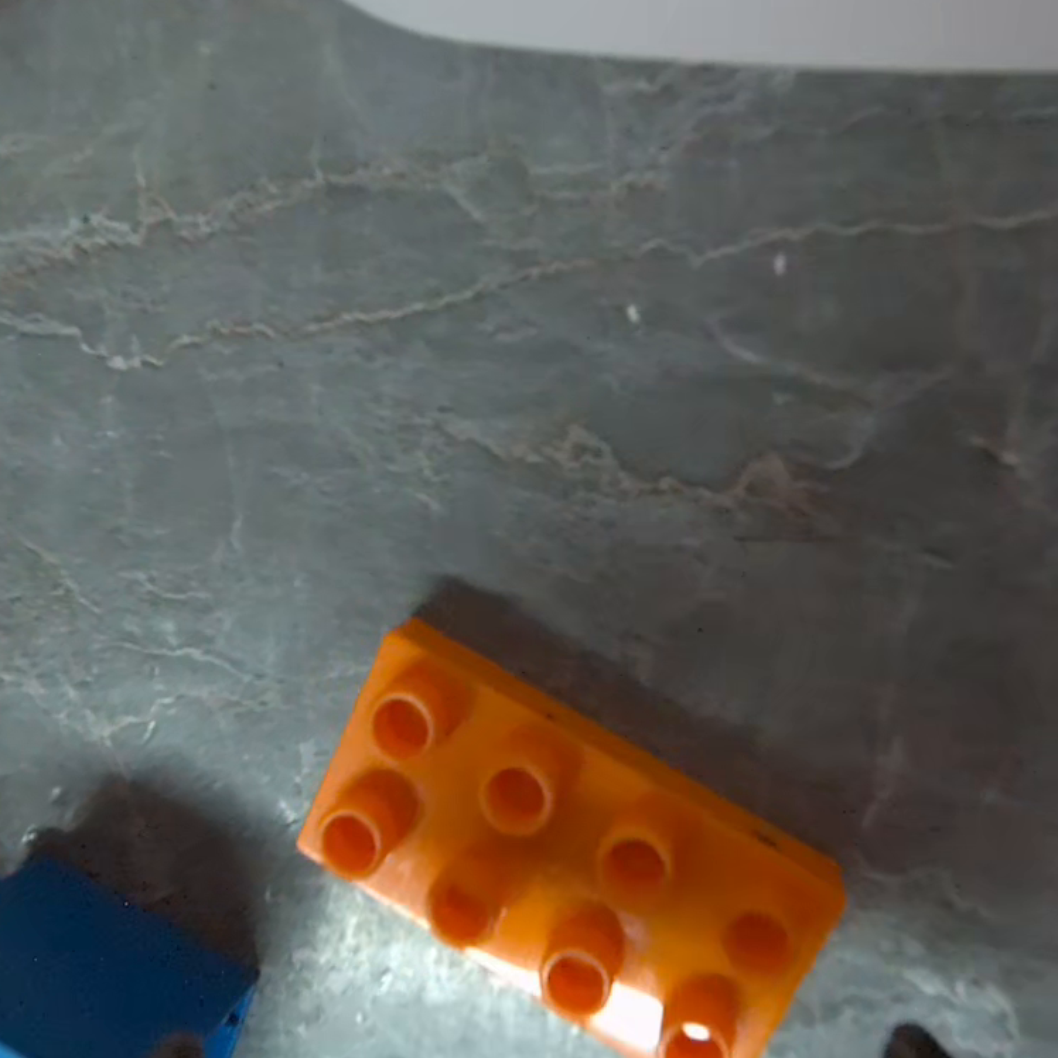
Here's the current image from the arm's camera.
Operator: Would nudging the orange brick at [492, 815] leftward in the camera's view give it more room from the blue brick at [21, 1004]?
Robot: no
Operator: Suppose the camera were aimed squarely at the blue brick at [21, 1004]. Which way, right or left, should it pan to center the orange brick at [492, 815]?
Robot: right
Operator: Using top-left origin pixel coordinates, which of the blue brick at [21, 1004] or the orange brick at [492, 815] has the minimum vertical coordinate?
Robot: the orange brick
